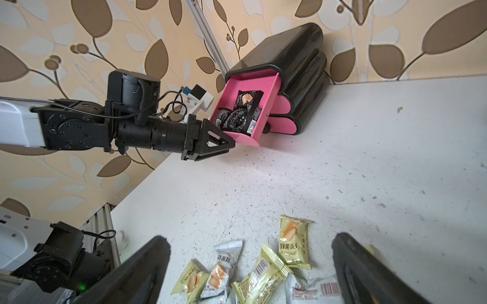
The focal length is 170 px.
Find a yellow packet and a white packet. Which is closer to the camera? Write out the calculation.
Yellow packet: pixel (293, 234), depth ≈ 26.5 cm
White packet: pixel (227, 250), depth ≈ 31.0 cm
Comparison: 26.5 < 31.0
Answer: yellow packet
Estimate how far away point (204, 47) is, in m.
0.781
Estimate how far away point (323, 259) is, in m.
0.244
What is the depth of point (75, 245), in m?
0.362
